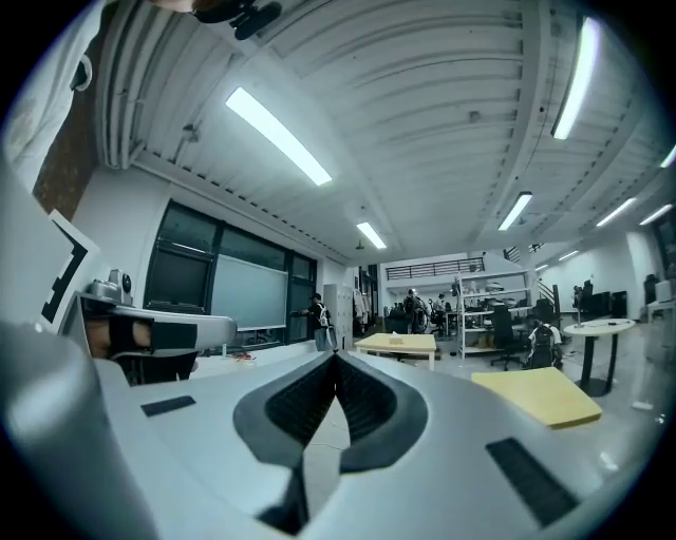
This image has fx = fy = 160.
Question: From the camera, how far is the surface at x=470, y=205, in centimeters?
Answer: About 214.6 centimeters.

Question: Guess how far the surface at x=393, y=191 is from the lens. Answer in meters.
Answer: About 2.127 meters.

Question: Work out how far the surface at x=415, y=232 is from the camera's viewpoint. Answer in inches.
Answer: About 130.5 inches.

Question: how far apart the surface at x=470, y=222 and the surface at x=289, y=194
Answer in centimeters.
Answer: About 345.5 centimeters.

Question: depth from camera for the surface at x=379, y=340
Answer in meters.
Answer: About 2.192 meters.

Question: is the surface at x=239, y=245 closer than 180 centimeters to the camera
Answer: Nope.

